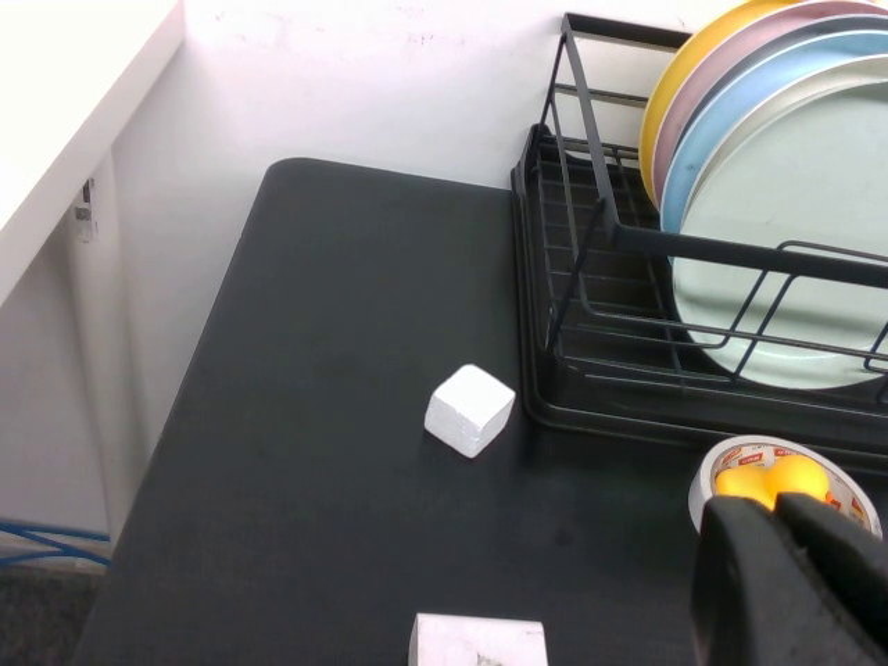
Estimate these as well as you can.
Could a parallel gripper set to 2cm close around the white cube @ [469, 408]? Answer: no
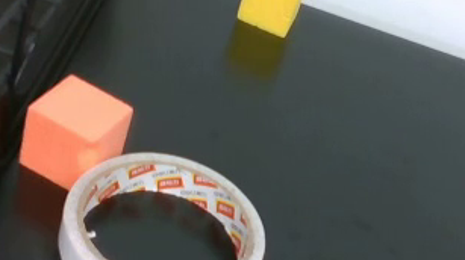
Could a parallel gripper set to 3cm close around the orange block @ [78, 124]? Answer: no
